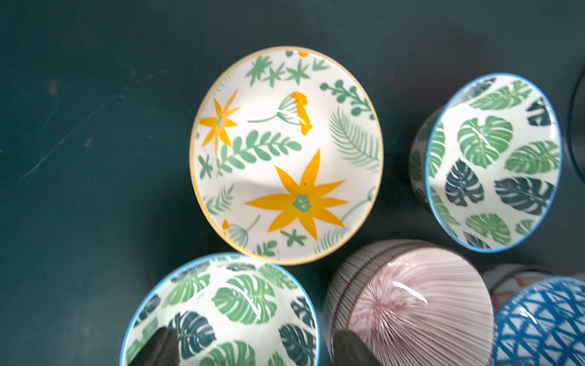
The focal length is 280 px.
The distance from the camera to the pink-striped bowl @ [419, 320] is 235 mm.
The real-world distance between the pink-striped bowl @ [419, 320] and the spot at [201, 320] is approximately 170 mm.
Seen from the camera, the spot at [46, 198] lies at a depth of 170 mm.
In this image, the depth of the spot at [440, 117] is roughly 206 mm.
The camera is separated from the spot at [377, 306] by 232 mm.
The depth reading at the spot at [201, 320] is 201 mm.
